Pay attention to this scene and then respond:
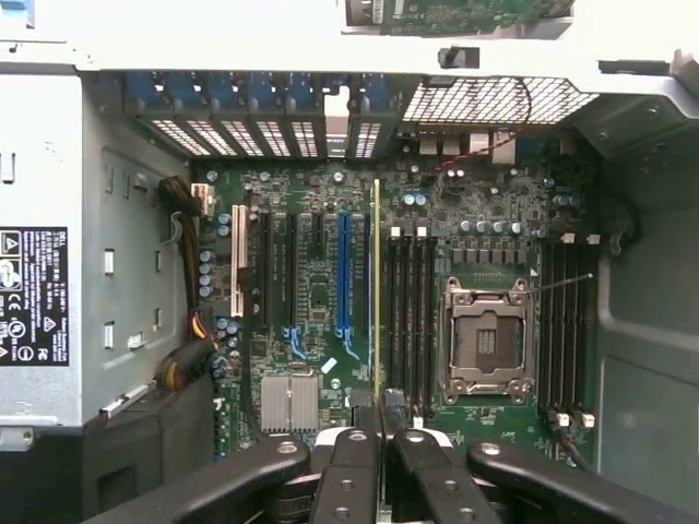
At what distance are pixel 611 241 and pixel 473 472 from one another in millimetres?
301

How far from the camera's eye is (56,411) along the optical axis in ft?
0.65

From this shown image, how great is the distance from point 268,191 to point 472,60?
193mm

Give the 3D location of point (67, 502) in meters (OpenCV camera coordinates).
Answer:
(-0.130, 0.109, 0.196)

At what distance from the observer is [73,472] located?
19.6 cm

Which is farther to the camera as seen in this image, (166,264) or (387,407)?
(166,264)

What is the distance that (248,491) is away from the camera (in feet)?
0.29

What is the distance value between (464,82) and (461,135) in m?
0.09

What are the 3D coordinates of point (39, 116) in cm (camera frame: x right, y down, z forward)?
(-14.1, -6.9, 19.4)

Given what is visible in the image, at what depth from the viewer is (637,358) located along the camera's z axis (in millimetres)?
305

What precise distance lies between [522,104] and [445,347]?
0.18 meters

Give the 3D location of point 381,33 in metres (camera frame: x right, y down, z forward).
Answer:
(0.026, -0.184, 0.335)

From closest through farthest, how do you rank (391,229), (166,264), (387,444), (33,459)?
(387,444) → (33,459) → (166,264) → (391,229)

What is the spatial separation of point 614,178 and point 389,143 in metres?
0.18

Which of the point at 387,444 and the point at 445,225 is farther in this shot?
the point at 445,225

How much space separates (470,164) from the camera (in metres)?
0.34

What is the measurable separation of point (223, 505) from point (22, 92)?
20.9 centimetres

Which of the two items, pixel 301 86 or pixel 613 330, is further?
pixel 613 330

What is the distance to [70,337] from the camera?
197 mm

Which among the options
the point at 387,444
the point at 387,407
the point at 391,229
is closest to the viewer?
the point at 387,444

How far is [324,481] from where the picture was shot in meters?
0.09

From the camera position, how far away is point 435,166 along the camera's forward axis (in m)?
0.34

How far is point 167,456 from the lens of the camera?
0.770 feet
